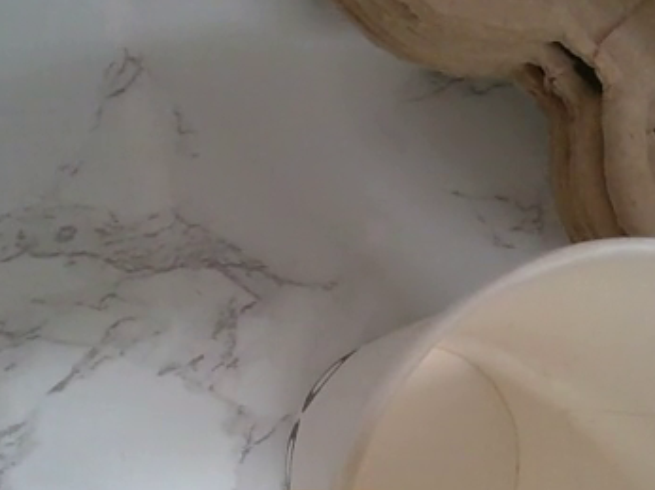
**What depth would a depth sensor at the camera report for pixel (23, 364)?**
approximately 18.9 centimeters

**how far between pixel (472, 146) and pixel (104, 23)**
approximately 10.4 centimeters

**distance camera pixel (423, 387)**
approximately 19.7 centimeters

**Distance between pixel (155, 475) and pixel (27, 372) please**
approximately 4.3 centimeters

